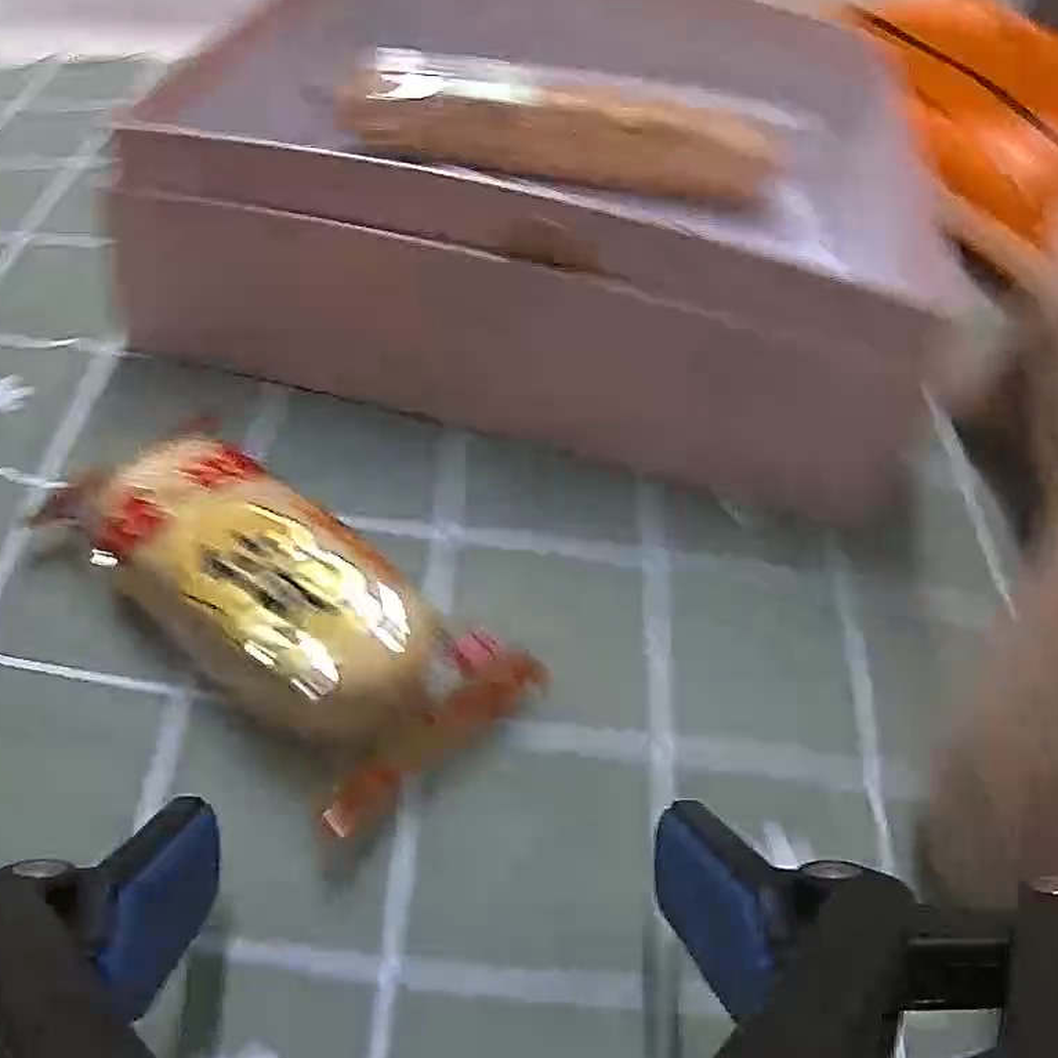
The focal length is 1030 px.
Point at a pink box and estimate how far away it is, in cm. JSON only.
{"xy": [739, 357], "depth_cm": 21.4}
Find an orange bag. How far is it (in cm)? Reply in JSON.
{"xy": [1008, 108], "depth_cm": 31.5}
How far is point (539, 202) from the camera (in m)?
0.203
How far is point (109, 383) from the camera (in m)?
0.253
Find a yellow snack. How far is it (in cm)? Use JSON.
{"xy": [256, 582], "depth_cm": 18.4}
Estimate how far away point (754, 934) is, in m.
0.094
